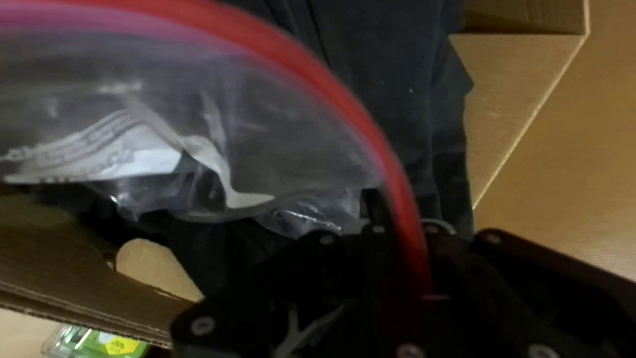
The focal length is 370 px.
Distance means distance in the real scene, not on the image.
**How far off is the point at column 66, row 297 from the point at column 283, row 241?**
Roughly 5.9 inches in a straight line.

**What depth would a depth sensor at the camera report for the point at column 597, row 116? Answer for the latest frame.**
Roughly 12.9 inches from the viewpoint.

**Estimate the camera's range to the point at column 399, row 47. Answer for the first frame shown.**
The camera is 10.0 inches from the point at column 399, row 47.

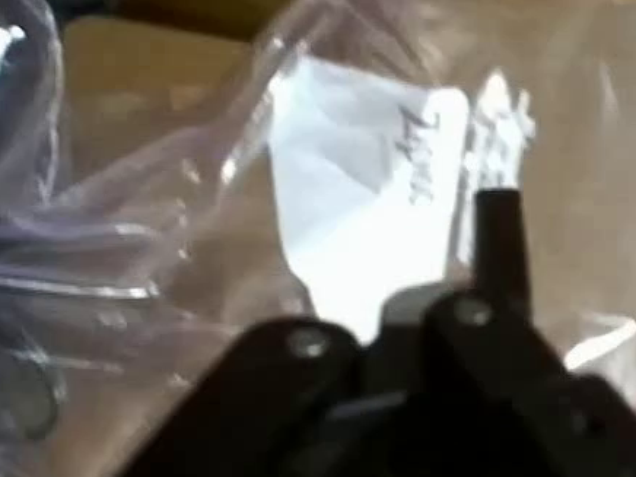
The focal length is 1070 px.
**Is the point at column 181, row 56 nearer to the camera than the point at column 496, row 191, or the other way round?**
Looks like the point at column 496, row 191.

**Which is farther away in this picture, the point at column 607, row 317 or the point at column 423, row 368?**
That would be the point at column 607, row 317.

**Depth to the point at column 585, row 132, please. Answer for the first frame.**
I'd estimate 12.8 inches.

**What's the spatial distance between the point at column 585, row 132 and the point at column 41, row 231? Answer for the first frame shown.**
I get 15.8 inches.

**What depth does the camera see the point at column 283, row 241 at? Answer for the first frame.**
The depth is 11.0 inches.

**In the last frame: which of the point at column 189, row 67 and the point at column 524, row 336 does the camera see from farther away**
I'd go with the point at column 189, row 67.

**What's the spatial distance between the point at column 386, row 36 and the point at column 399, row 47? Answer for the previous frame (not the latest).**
~0.5 inches

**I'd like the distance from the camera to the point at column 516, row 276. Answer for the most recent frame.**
That's 5.4 inches.

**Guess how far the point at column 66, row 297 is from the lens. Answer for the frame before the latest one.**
Approximately 5.8 inches.

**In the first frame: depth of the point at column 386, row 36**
Somewhere near 9.8 inches.

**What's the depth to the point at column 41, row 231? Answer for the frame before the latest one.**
7.3 inches from the camera.

